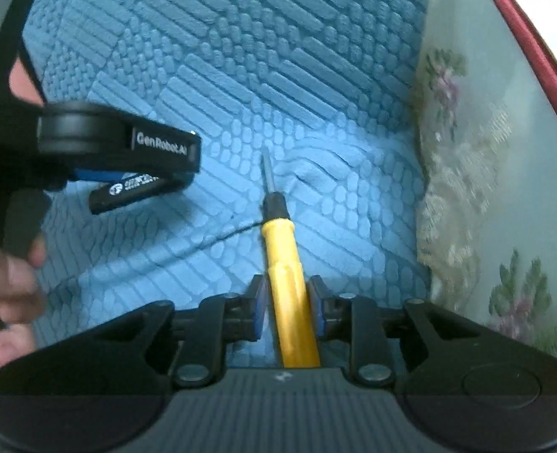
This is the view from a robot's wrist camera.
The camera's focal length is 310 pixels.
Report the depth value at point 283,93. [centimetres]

22 cm or so.

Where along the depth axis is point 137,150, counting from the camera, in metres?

0.11 m.

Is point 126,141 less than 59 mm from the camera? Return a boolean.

False

